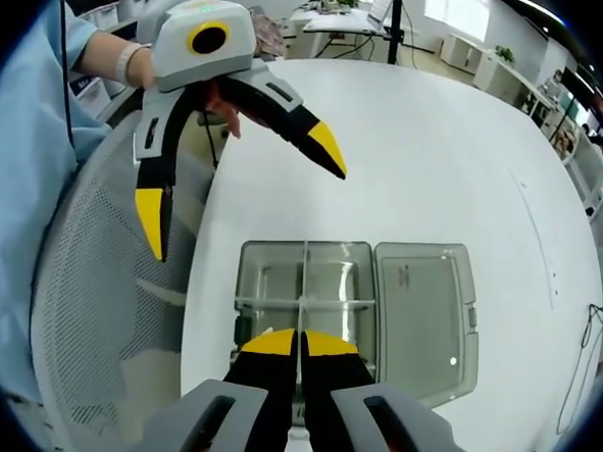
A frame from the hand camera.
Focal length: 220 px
Q: Estimate, in the real 3D scene, the distance from the surface at (242, 232) to the surface at (340, 109). Reply in plain English.
A: The distance is about 28.8 cm.
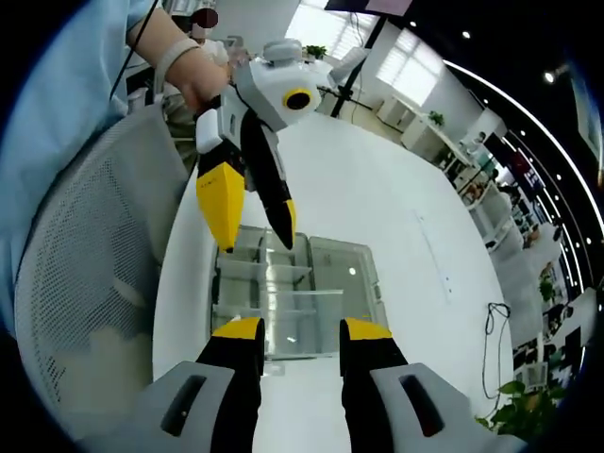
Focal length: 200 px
Q: Estimate, in the real 3D scene, the distance from the surface at (469, 250) to the surface at (184, 210). Reply in plain English.
A: The distance is about 87.2 cm.
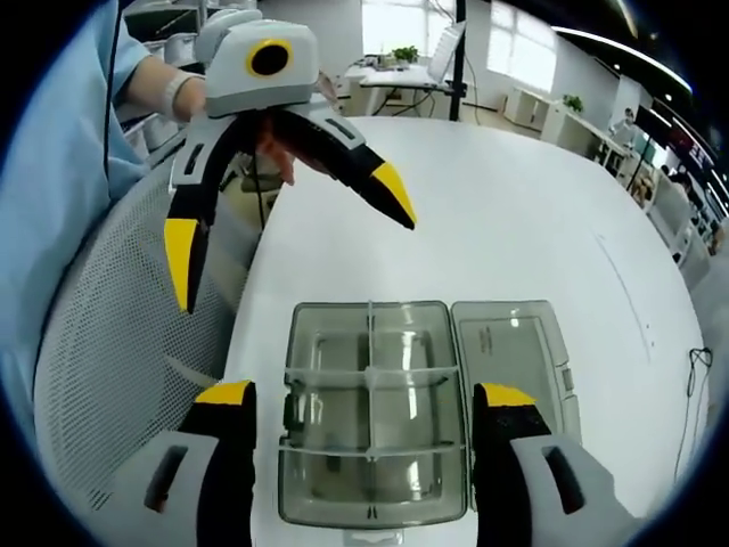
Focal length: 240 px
Q: Estimate, in the real 3D scene, the distance from the surface at (416, 234) to the surface at (399, 123). Reply in plain English.
A: The distance is about 43.5 cm.
